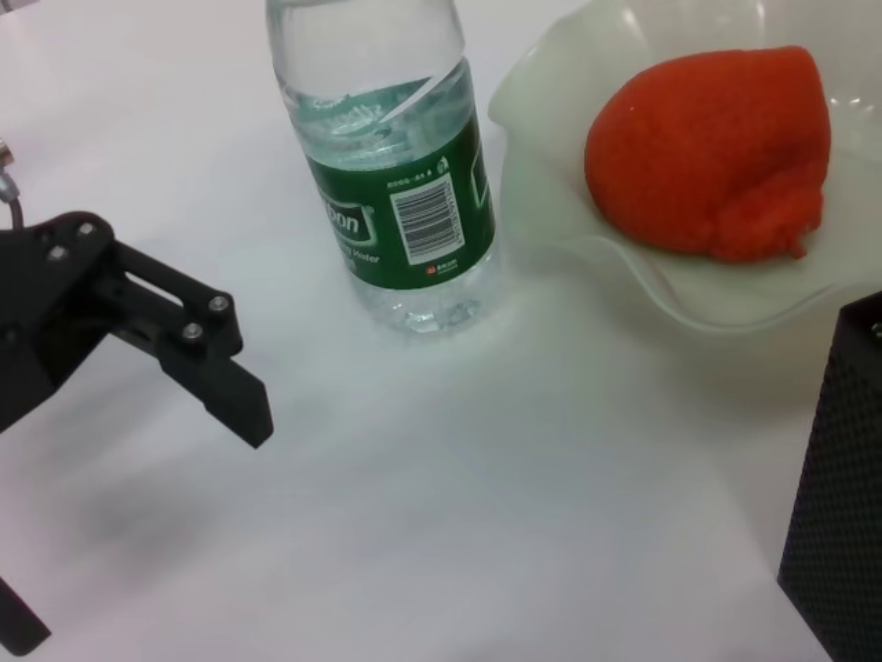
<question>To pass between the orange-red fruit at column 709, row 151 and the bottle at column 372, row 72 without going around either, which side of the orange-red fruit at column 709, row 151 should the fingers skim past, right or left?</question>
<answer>left</answer>
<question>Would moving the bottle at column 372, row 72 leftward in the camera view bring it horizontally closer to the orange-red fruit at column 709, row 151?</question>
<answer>no</answer>
